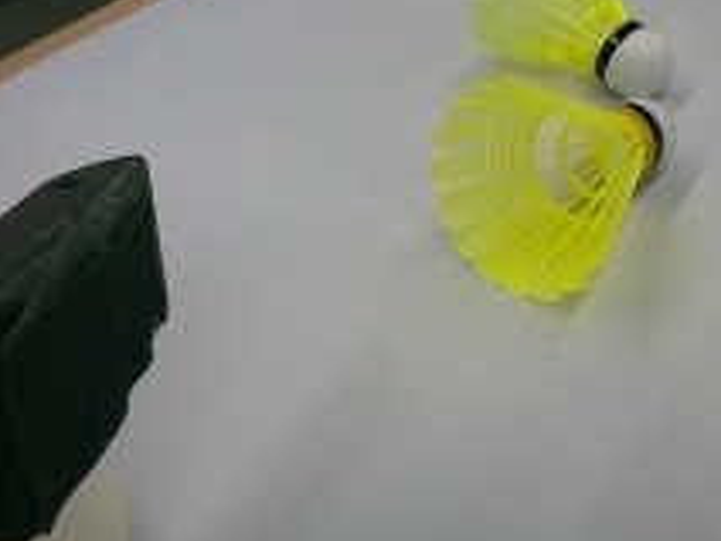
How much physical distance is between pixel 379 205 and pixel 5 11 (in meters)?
1.748

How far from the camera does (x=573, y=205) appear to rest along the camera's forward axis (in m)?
0.223

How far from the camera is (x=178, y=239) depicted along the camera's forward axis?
0.918ft

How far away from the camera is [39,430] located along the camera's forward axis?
73mm

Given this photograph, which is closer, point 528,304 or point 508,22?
point 528,304

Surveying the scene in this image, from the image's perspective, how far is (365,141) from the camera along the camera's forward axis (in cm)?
30.4

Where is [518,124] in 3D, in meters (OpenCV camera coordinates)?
(0.049, -0.045, 0.220)

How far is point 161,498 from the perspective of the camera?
195 millimetres

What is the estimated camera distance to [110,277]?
8.5 cm

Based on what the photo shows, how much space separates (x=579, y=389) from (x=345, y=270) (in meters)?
0.089

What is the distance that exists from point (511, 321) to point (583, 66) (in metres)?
0.133

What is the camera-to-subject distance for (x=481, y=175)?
22.5 cm

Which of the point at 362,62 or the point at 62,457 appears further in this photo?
the point at 362,62

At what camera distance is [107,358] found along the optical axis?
0.085 m

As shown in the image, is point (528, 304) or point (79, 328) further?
point (528, 304)

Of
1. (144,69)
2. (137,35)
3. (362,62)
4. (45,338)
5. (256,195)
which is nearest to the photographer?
(45,338)

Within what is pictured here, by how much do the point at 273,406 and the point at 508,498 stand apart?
0.070 meters

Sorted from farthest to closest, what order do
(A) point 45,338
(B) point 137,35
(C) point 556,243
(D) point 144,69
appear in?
(B) point 137,35
(D) point 144,69
(C) point 556,243
(A) point 45,338

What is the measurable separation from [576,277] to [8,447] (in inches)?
6.53

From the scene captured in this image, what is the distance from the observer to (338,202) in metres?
0.275

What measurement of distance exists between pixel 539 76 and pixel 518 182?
10.9cm

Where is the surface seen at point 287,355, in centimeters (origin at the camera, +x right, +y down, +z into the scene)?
(-2.1, 2.5, 22.2)

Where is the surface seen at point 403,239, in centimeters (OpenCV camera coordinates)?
(1.5, -1.1, 25.1)
